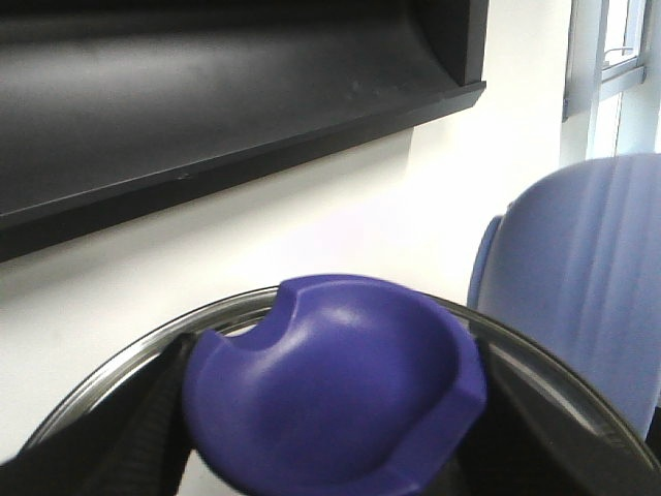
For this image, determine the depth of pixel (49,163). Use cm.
23.3 cm
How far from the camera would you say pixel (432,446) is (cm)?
8.2 cm
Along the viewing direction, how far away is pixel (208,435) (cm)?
8.8 cm
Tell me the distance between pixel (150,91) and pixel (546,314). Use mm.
225 mm
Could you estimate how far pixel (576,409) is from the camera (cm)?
13.9 cm
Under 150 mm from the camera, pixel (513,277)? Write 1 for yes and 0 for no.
0
